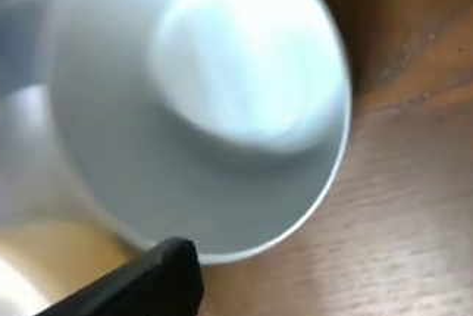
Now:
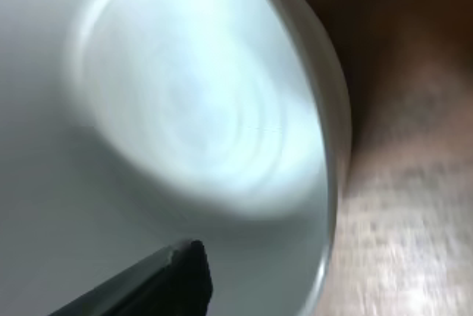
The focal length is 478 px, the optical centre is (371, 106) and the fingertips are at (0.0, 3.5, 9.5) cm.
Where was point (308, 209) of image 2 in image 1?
[325, 141]
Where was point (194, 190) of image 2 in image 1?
[241, 139]
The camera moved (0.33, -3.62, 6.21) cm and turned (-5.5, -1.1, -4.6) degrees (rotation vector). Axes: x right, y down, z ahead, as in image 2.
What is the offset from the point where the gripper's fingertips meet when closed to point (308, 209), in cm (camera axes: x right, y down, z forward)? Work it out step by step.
In image 1: (325, 141)
Lens distortion: small
Without the rotation = (325, 141) rotated by (5.5, 1.1, 4.6) degrees = (334, 92)
Parallax in y = 92 - 209 = -117 px
Pixels from centre = 92 - 106 = -14 px
Depth = (focal length * move down - pixels from centre * move ahead) / parallax = (478 * (-3.62) - (-14) * 6.21) / (-117) = (-1730.36 - (-86.94)) / (-117) = -1643.42 / (-117) = 14.0 cm
Right of the camera = (x - centre x) * depth / focal length = (308 - 371) * 14.0 / 478 = -1.8 cm
Down from the camera = (y - centre y) * depth / focal length = (209 - 106) * 14.0 / 478 = 3.0 cm
Offset = (right, down, depth) - fingertips = (-1.8, 3.0, 14.0) - (0.0, 3.5, 9.5) = (-1.8, -0.5, 4.5) cm
Between the fingers? no
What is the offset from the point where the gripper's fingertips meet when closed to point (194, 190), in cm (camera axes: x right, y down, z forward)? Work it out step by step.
In image 1: (241, 139)
Lens distortion: small
Without the rotation = (241, 139) rotated by (5.5, 1.1, 4.6) degrees = (251, 83)
Parallax in y = 83 - 190 = -107 px
Pixels from centre = 83 - 106 = -23 px
Depth = (focal length * move down - pixels from centre * move ahead) / parallax = (478 * (-3.62) - (-23) * 6.21) / (-107) = (-1730.36 - (-142.83)) / (-107) = -1587.53 / (-107) = 14.8 cm
Right of the camera = (x - centre x) * depth / focal length = (194 - 371) * 14.8 / 478 = -5.5 cm
Down from the camera = (y - centre y) * depth / focal length = (190 - 106) * 14.8 / 478 = 2.6 cm
Offset = (right, down, depth) - fingertips = (-5.5, 2.6, 14.8) - (0.0, 3.5, 9.5) = (-5.5, -0.9, 5.3) cm
Between the fingers? no
